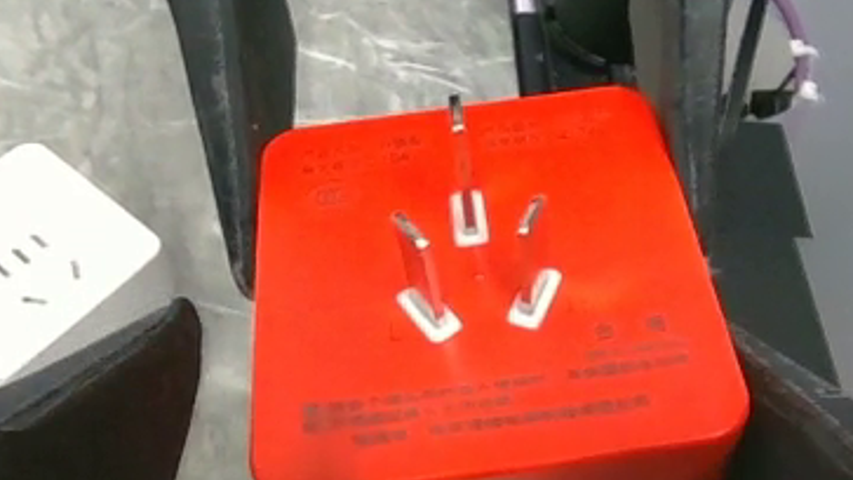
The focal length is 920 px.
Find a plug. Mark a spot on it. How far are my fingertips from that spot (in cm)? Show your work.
Where the fingertips would meet: pixel (442, 334), depth ≈ 14.9 cm
Plug: pixel (499, 396), depth ≈ 10.9 cm
Forward = object depth - fingertip depth = 10.9 - 14.9 = -4.0 cm
Right of the fingertips ≈ 0.8 cm
Down from the fingertips ≈ 0.3 cm
Total distance = sqrt(forward^2 + right^2 + down^2) = sqrt((-4.0)^2 + 0.8^2 + 0.3^2) = 4.1 cm
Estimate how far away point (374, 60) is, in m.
0.439
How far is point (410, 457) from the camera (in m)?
0.105
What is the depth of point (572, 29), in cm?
43.8
